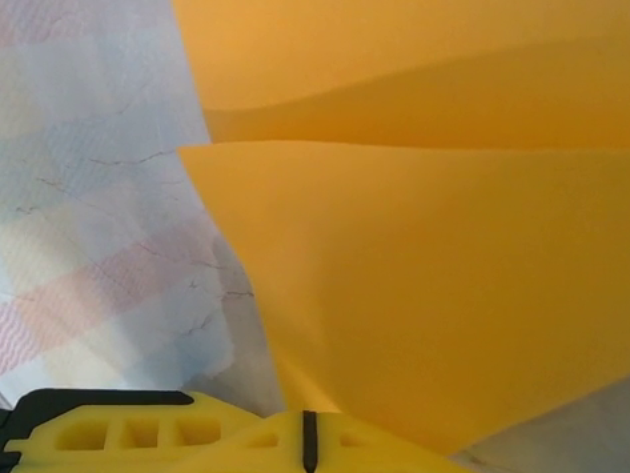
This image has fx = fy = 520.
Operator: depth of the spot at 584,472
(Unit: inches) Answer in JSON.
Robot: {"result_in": 2.8}
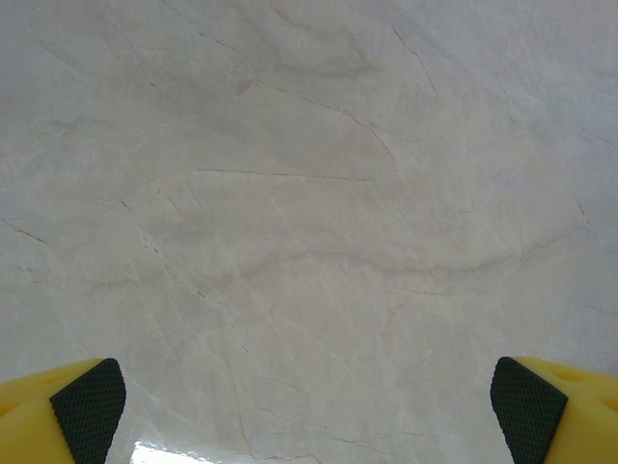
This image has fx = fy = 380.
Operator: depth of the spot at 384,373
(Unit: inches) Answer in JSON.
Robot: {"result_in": 9.2}
